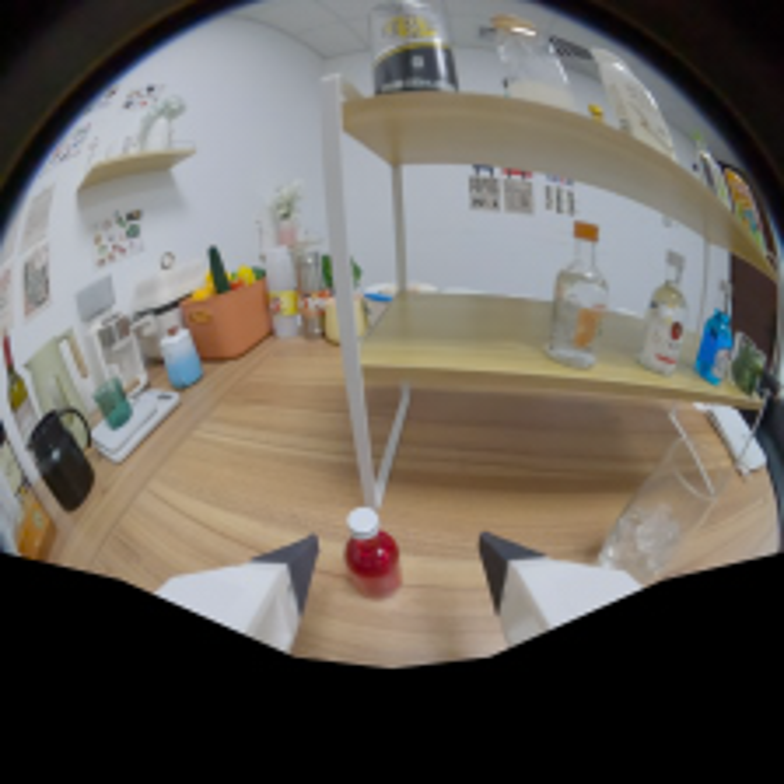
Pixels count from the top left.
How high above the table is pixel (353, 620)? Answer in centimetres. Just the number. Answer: 0.0
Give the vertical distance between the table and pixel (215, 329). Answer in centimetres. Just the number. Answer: 8.2
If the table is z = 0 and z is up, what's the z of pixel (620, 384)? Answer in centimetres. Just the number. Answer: 15.6
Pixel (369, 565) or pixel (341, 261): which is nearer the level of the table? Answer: pixel (369, 565)
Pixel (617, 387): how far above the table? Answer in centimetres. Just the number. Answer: 15.3
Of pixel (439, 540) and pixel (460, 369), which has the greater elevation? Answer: pixel (460, 369)
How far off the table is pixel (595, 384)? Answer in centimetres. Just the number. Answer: 15.4
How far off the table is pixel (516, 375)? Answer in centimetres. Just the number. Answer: 15.6
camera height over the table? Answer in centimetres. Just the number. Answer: 24.4
